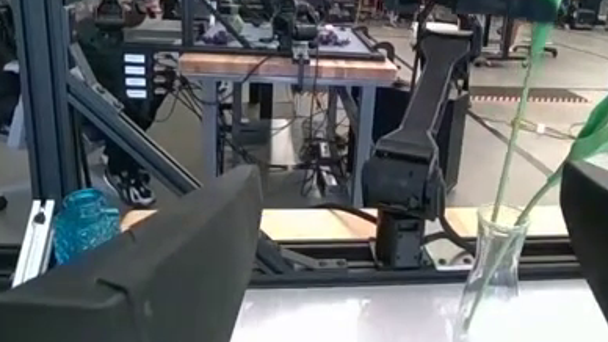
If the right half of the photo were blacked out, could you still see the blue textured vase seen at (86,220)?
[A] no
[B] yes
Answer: B
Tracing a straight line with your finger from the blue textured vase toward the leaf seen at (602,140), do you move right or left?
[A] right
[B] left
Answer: A
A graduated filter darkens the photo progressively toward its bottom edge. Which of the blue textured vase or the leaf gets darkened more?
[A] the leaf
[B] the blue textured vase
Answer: B
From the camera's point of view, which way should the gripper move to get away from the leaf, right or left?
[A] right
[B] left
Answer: B
